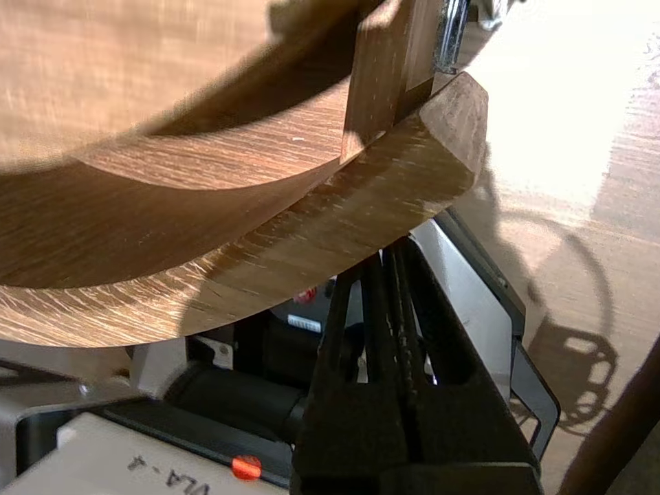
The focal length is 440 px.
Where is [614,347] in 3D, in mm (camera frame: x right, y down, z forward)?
(466, 164, 719)

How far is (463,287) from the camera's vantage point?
1.514 feet

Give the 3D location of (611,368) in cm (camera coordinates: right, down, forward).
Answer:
(47.0, 20.2, 73.2)

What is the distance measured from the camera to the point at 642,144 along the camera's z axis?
595 millimetres

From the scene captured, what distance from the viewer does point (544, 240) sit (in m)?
0.690

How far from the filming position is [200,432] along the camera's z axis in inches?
13.29

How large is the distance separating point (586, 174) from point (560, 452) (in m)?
0.531

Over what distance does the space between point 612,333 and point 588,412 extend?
0.170 metres

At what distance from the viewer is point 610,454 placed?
79.2 centimetres

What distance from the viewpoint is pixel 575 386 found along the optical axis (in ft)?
2.519

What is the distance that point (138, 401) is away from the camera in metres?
0.360

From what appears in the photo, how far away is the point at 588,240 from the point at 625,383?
271mm

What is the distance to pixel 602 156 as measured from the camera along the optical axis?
0.618 metres

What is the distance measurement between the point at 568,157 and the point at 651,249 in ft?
0.610

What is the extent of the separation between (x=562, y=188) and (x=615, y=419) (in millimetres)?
434

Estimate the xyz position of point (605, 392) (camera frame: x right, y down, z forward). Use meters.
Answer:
(0.473, 0.250, 0.753)

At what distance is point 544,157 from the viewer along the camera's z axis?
2.118 feet
